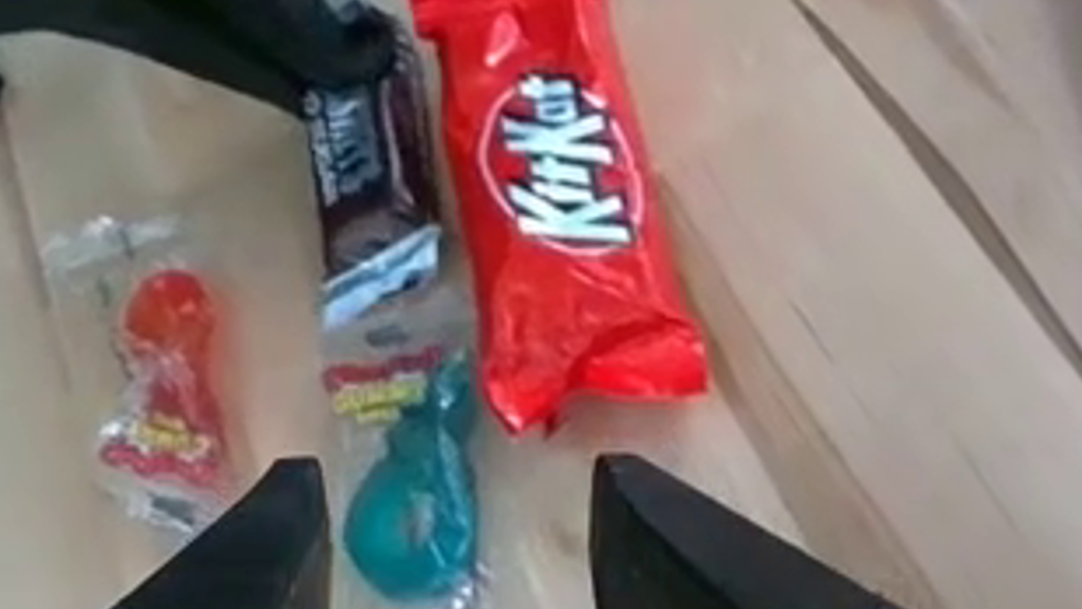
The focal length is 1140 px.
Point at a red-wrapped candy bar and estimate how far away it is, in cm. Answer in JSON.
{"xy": [583, 316], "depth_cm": 18.3}
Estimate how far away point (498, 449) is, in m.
0.201
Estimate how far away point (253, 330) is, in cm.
24.1
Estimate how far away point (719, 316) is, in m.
0.184
